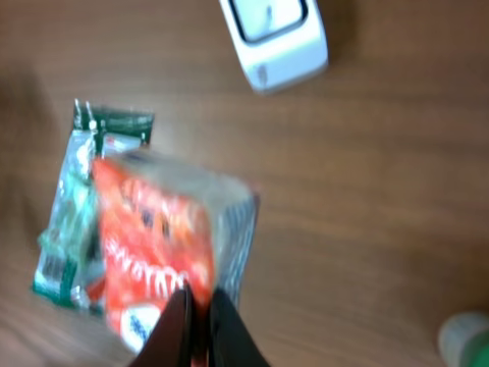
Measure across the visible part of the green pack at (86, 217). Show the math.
Physical span ≈ 29.3 cm
Edges: (62, 304), (116, 109)
Span in the image = sqrt((116 - 62)^2 + (304 - 109)^2) = 202 px
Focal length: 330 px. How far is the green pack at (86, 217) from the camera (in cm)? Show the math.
Distance = focal length * physical span / span in the image = 330 * 29.3 / 202 = 47.9 cm
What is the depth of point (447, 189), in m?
0.32
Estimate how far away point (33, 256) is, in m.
0.53
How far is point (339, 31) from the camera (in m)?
0.38
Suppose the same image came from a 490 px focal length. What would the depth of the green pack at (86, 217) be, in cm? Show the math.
Distance = focal length * physical span / span in the image = 490 * 29.3 / 202 = 71.1 cm
